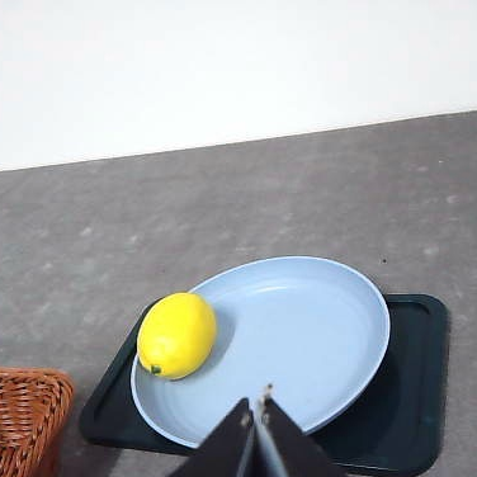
The distance between the lens and the basket at pixel column 8, row 398 is 42.6 centimeters.
Depth comparison of the black tray at pixel column 388, row 434 and the plate at pixel column 303, row 322: the farther is the plate.
